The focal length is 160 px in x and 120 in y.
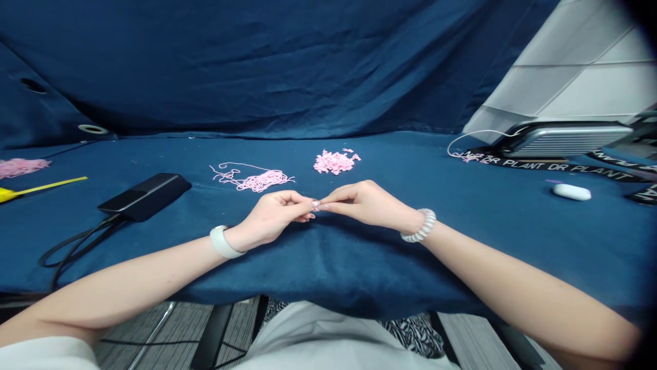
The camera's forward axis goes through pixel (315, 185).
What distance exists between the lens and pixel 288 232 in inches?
10.61

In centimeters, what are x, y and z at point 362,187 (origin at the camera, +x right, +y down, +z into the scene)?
(5.9, 0.4, 20.2)

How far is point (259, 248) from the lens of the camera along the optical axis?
250 mm

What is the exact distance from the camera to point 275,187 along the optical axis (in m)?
0.383

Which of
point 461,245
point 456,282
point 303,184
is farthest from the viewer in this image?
point 303,184

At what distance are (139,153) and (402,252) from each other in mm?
861

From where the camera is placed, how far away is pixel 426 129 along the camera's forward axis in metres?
0.644

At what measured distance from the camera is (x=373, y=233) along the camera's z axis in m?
0.270

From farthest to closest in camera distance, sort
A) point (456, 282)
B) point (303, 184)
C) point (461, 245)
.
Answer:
1. point (303, 184)
2. point (456, 282)
3. point (461, 245)

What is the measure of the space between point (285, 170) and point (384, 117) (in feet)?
1.461

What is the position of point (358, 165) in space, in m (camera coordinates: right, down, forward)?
(0.120, -0.072, 0.452)

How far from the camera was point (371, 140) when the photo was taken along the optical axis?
60.4 cm

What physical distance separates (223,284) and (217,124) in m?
0.779

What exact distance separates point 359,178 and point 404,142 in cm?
31.6

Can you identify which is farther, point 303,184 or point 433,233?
point 303,184

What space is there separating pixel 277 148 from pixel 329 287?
0.522m

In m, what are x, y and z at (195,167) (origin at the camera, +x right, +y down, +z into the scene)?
(-0.347, -0.065, 0.466)

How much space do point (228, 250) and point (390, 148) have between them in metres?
0.563

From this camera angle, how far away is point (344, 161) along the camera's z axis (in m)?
0.447

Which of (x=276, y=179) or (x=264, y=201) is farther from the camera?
(x=276, y=179)

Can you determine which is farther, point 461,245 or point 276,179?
point 276,179

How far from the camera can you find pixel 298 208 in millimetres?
223

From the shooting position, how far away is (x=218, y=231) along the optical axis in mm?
202
